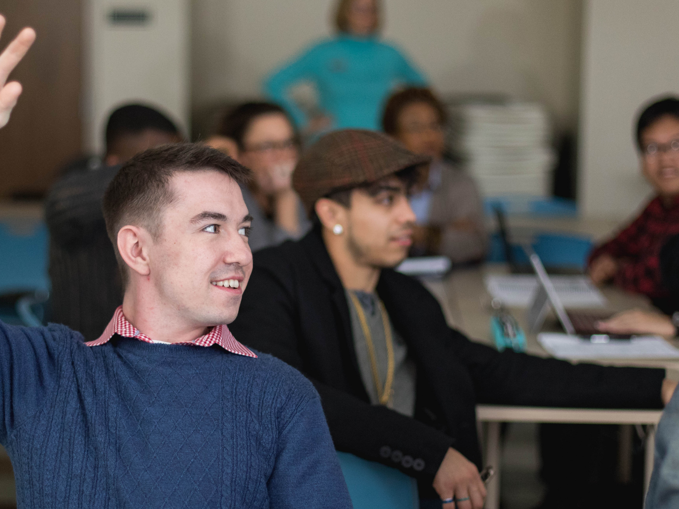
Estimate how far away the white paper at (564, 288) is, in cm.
310.5
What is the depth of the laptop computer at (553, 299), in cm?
251.2
